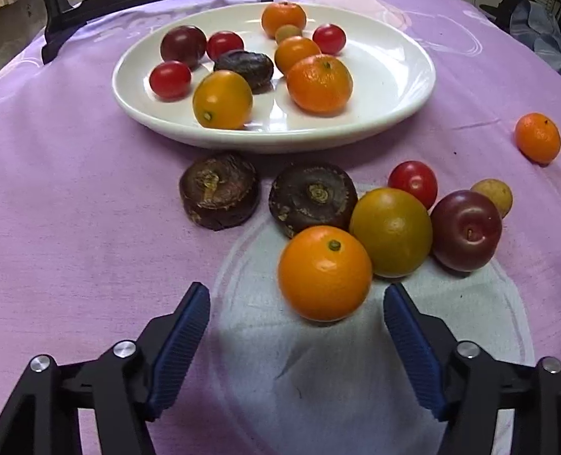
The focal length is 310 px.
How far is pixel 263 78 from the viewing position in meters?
0.197

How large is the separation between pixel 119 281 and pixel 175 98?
0.143 metres

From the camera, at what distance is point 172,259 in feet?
0.477

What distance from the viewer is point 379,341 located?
4.79 inches

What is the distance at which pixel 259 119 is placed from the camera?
0.637 ft

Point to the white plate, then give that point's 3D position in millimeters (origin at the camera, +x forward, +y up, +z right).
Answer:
(401, 89), at (210, 106, 93)

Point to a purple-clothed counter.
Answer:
(46, 191)

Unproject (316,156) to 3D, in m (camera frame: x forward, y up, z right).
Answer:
(0.182, 0.042, 0.022)

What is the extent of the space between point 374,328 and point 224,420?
0.241 ft

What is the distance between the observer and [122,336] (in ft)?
0.398

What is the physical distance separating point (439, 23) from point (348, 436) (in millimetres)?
485

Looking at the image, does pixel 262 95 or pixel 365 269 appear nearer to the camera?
pixel 365 269

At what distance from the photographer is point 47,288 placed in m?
0.132

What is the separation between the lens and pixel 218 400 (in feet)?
0.357

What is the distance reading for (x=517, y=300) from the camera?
126 mm

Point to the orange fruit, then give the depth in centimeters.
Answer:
(324, 272), 10.6 centimeters

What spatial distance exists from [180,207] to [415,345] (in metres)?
0.131

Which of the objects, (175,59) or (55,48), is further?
(55,48)

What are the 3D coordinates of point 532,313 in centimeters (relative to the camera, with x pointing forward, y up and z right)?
(12.1, -4.9, 13.3)

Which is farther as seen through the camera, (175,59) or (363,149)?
(175,59)
